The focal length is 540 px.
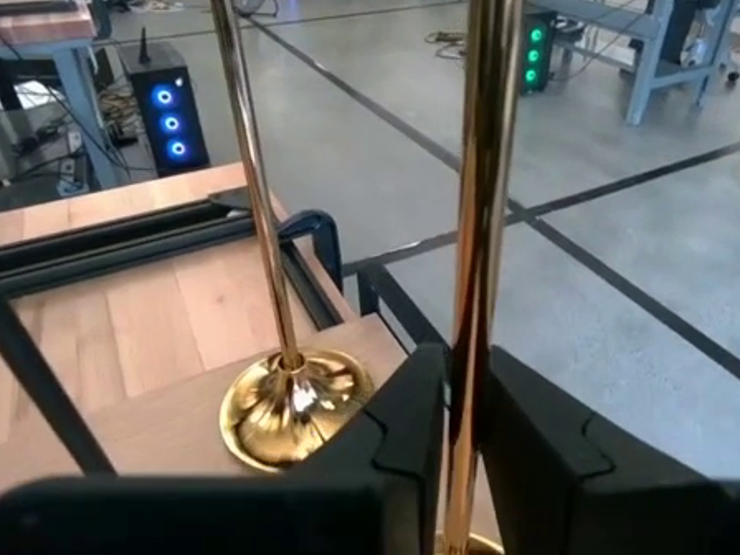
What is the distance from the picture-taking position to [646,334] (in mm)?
1608

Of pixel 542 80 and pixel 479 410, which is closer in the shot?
pixel 479 410

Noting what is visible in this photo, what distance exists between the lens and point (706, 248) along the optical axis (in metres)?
1.949

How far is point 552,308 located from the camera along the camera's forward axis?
1735 millimetres

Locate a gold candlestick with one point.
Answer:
(479, 180)

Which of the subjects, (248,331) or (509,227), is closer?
(248,331)

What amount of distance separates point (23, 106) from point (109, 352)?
286.1cm

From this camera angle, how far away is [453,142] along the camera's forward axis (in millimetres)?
2771

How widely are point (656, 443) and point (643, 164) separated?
1688mm

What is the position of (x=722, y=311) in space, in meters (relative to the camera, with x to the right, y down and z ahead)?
(1.163, 0.112, 1.667)

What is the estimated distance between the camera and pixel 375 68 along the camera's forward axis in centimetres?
380.5

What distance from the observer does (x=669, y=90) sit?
3.332 metres

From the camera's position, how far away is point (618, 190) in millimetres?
2330

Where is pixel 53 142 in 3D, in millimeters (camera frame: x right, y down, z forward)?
(-1330, -570, 2366)

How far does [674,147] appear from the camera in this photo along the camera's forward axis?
2.662 m

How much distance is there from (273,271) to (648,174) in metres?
2.684

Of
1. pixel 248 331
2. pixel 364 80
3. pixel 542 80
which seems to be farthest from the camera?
pixel 364 80

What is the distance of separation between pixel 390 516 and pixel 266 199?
0.144 meters
